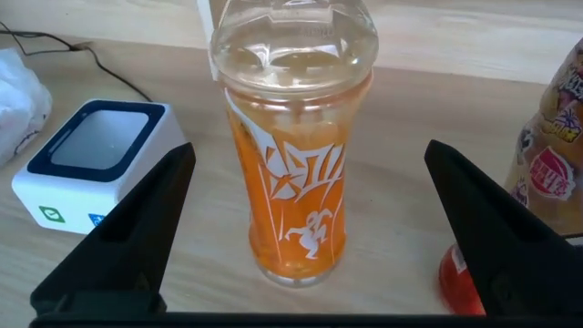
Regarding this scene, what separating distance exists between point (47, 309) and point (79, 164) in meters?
0.212

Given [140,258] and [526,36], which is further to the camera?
[526,36]

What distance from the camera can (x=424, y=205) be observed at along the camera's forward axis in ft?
0.852

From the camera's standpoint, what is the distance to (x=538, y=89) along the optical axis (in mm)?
373

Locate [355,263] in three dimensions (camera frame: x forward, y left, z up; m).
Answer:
(0.226, -0.050, -0.073)

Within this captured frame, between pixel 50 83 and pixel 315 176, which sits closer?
pixel 315 176

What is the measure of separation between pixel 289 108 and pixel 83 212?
0.682 ft

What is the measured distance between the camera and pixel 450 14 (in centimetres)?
36.2

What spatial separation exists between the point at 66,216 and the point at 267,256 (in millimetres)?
167

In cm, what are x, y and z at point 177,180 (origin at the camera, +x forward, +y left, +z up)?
(10.1, 3.8, -0.5)

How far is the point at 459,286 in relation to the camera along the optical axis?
182 mm

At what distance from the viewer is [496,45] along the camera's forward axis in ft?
1.213

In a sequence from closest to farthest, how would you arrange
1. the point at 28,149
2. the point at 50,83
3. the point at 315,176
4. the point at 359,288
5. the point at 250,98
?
the point at 250,98, the point at 315,176, the point at 359,288, the point at 28,149, the point at 50,83

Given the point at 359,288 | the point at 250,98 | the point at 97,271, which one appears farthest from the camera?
the point at 359,288

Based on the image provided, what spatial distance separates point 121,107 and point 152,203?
0.231m

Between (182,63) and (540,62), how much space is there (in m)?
0.503

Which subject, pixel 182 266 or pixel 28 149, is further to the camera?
pixel 28 149

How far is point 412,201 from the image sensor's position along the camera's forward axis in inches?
10.35

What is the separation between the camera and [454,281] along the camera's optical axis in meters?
0.186

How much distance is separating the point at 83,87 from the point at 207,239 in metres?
0.363

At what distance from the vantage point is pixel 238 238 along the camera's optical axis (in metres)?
0.247

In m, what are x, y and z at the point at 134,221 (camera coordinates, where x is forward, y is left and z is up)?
(0.084, 0.044, -0.015)

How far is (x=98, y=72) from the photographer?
0.476 metres
